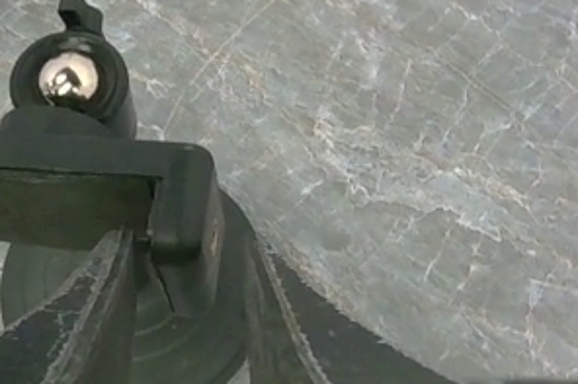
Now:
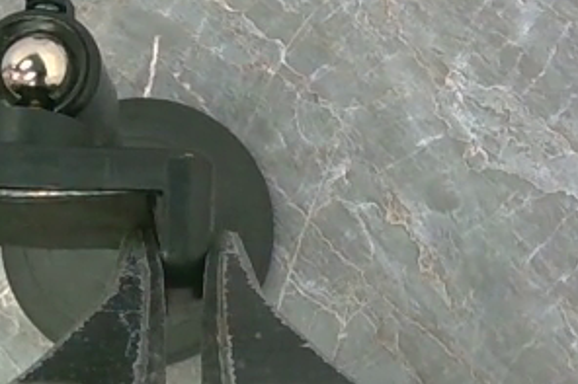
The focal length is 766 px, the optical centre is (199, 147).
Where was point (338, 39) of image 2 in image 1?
[210, 114]
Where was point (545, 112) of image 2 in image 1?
[408, 141]
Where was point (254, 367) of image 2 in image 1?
on the gripper
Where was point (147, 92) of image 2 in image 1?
hidden
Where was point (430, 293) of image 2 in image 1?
hidden
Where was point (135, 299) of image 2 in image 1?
on the gripper
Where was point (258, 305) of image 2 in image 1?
on the gripper
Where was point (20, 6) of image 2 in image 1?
out of view
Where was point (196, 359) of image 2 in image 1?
on the gripper
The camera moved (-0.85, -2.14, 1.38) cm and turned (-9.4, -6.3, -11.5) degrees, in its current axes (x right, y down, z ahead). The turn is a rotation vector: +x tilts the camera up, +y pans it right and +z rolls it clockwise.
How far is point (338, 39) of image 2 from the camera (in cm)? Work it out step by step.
In image 1: (210, 114)
Lens distortion: small
Without the rotation = (210, 114) rotated by (9.4, 6.3, 11.5) degrees = (315, -2)
Shift in y = -2 - 39 = -41 px
Pixels from centre = -2 - 147 = -149 px
Depth = (focal length * move down - pixels from centre * move ahead) / shift = (766 * (-2.14) - (-149) * 1.38) / (-41) = (-1639.24 - (-205.62)) / (-41) = -1433.62 / (-41) = 35.0 cm
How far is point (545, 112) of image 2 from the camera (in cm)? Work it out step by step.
In image 1: (408, 141)
Lens distortion: small
Without the rotation = (408, 141) rotated by (9.4, 6.3, 11.5) degrees = (514, 65)
Shift in y = 65 - 112 = -47 px
Pixels from centre = 65 - 147 = -82 px
Depth = (focal length * move down - pixels from centre * move ahead) / shift = (766 * (-2.14) - (-82) * 1.38) / (-47) = (-1639.24 - (-113.16)) / (-47) = -1526.08 / (-47) = 32.5 cm
